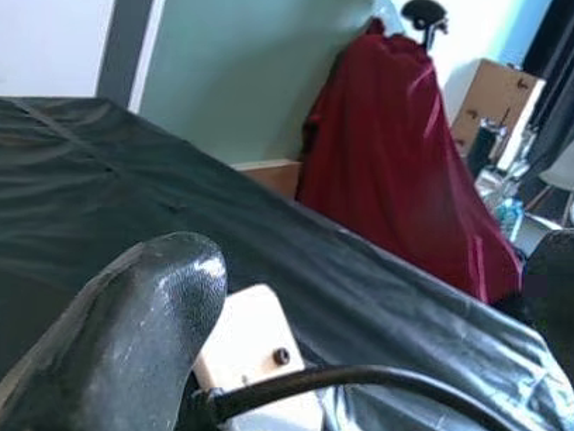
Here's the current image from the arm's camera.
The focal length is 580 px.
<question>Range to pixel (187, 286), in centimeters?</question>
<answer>about 8.8 cm</answer>
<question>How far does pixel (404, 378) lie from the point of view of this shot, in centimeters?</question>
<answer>about 17.2 cm</answer>
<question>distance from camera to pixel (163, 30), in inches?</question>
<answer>about 32.4 in</answer>
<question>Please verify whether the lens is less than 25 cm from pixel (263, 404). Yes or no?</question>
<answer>yes</answer>
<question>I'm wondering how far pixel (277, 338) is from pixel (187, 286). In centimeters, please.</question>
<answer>about 11.0 cm</answer>
